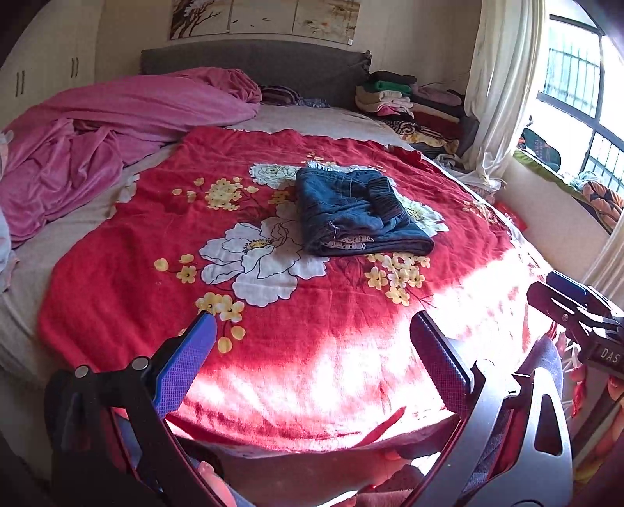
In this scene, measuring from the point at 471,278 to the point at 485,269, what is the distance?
0.180ft

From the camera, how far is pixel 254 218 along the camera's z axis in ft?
1.077

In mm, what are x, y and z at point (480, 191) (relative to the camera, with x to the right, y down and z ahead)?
(1161, -393, 1320)

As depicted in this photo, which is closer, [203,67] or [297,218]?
[297,218]

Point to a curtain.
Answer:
(502, 78)

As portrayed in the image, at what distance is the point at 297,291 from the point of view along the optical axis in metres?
0.240

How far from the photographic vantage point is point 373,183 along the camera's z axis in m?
0.344

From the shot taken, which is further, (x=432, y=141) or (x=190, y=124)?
(x=432, y=141)

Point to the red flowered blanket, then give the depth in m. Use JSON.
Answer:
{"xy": [156, 250], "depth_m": 0.245}

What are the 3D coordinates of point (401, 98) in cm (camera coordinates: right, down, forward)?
(71.7, -120.0, 154.9)

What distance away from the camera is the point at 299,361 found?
192 millimetres

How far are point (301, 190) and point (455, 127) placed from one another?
2046 millimetres

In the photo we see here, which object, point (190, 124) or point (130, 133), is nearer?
point (130, 133)

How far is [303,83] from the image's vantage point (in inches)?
68.81

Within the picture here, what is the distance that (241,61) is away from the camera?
1.558 metres

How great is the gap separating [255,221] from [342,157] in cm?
37.6

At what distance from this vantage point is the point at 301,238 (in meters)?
0.305

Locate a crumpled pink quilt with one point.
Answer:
[97,144]

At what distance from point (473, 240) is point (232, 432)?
46.5cm

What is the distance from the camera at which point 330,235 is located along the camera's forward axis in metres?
0.266
